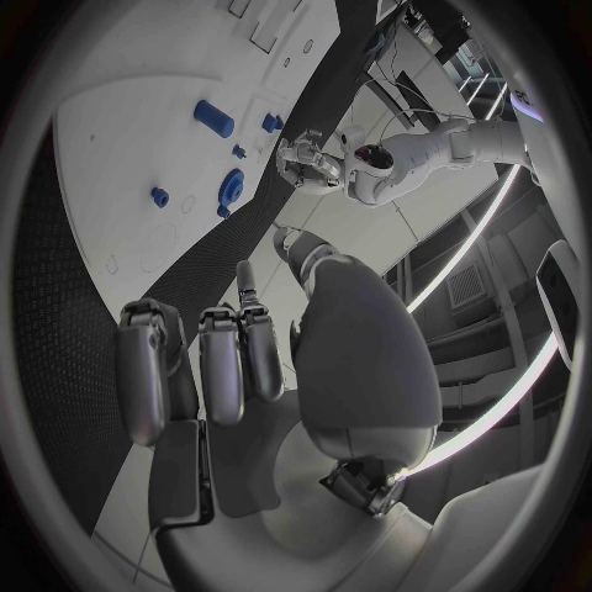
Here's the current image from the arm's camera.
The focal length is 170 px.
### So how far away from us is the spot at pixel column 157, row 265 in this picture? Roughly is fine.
About 20 cm.

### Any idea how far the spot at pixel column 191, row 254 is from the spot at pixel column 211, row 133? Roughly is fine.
Somewhere around 22 cm.

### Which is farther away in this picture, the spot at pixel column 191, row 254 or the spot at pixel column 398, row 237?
the spot at pixel column 398, row 237

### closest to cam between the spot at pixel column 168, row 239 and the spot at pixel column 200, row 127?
The spot at pixel column 200, row 127 is closer.

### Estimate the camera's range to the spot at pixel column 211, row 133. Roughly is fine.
Around 15 cm.

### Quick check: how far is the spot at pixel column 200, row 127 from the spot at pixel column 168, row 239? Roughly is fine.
Just about 14 cm.

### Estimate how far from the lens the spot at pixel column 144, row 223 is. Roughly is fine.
14 cm from the camera.

